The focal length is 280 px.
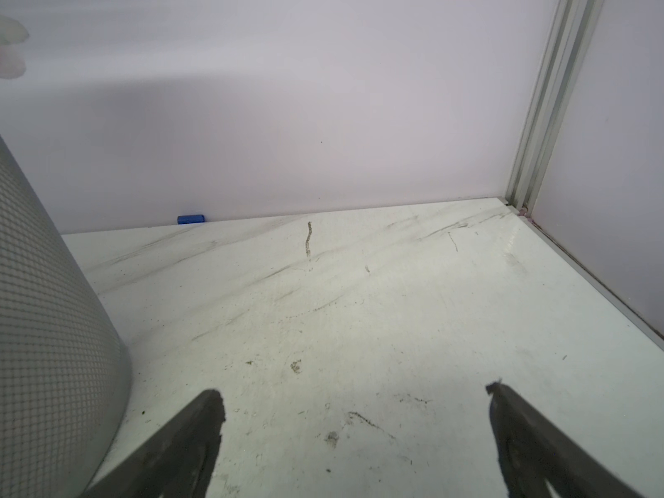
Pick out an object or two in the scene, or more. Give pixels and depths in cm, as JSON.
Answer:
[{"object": "bin", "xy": [23, 302], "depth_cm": 13.4}, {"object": "loose blue cap", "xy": [189, 219], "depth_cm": 43.3}]

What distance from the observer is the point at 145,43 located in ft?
1.041

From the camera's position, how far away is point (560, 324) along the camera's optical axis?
8.88 inches

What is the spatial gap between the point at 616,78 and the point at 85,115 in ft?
1.977

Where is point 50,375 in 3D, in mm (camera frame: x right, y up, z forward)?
(-135, -57, 147)

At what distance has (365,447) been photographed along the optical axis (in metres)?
0.174

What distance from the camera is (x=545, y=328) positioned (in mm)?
224

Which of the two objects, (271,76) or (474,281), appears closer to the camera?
(474,281)

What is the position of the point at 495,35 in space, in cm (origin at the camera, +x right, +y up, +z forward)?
(19.7, 24.1, 31.7)

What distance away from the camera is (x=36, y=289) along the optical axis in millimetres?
140

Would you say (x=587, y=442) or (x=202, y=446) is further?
(x=587, y=442)

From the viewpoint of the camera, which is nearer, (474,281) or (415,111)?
(474,281)

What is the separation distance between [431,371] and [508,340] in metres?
0.072

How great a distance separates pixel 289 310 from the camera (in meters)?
0.264

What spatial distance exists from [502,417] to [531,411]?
12mm

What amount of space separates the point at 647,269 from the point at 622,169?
0.101m

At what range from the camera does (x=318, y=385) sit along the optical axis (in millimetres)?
207

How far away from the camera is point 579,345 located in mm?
209
